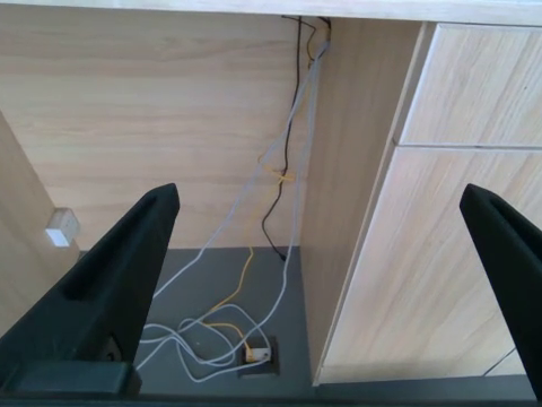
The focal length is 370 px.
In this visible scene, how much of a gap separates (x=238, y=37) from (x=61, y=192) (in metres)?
0.676

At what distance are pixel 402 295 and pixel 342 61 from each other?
1.315 ft

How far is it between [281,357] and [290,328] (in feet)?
0.282

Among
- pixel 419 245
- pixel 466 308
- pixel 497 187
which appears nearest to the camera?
pixel 497 187

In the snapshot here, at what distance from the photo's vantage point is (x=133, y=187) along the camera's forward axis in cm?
109.6

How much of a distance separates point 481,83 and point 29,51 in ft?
2.860

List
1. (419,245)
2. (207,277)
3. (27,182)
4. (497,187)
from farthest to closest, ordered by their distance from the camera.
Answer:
(207,277) → (27,182) → (419,245) → (497,187)

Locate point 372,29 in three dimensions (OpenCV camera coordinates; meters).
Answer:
(0.125, -0.212, 0.465)

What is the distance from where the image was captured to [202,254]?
125.9 cm

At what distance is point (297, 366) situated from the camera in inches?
40.78

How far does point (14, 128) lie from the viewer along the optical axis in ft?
3.152

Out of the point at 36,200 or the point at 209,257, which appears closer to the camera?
the point at 36,200

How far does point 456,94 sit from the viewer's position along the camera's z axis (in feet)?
1.145

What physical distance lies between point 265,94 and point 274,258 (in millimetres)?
556

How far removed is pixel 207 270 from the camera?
1.221 m

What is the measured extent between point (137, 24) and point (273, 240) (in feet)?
2.381

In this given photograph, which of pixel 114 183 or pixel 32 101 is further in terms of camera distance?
pixel 114 183

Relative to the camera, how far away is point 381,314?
26.37 inches

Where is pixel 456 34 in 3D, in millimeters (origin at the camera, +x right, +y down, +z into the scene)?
(154, -139, 309)

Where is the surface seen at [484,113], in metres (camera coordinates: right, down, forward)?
(0.211, -0.088, 0.364)

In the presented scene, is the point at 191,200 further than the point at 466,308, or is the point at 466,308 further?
the point at 191,200

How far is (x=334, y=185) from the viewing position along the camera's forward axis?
2.274 feet

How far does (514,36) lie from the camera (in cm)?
31.1
